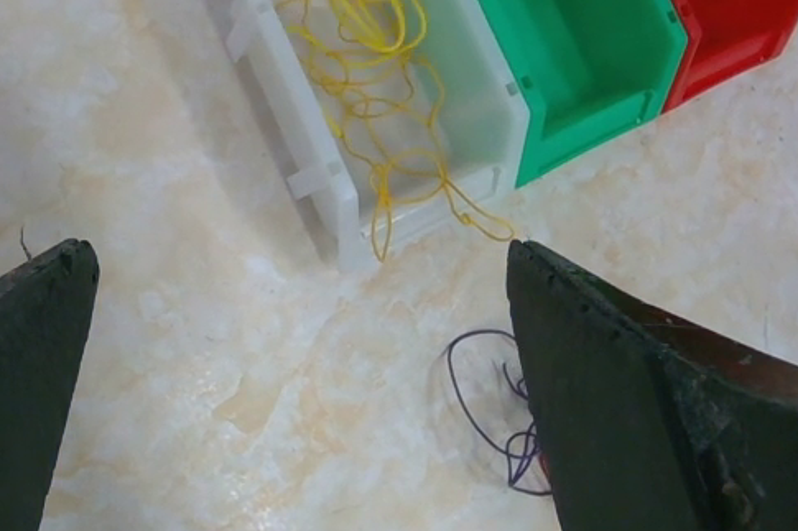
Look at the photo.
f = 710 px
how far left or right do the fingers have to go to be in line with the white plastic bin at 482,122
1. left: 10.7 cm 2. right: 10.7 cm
2

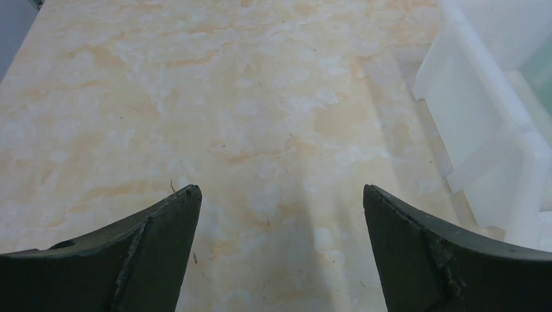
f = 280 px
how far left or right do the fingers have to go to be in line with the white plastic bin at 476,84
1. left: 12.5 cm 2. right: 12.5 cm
2

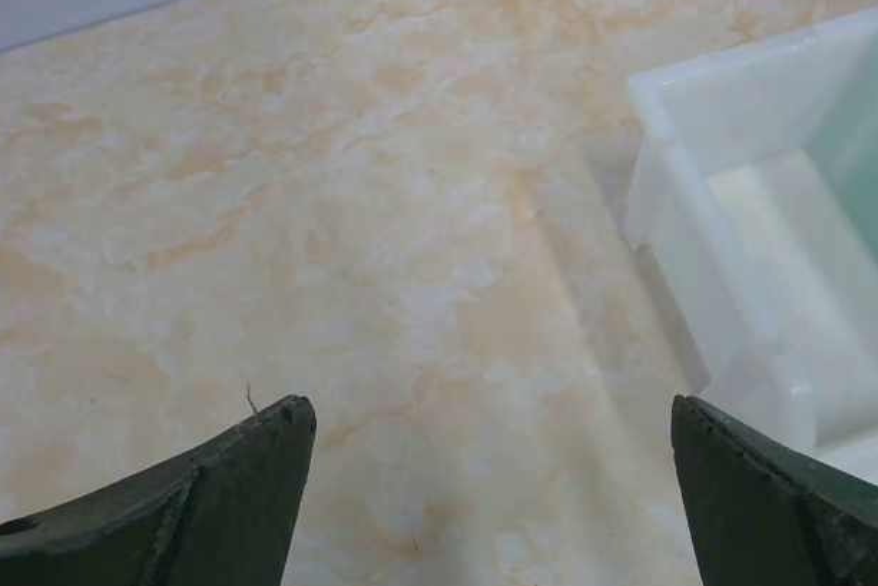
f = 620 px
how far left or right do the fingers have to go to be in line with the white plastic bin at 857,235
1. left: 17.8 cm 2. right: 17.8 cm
2

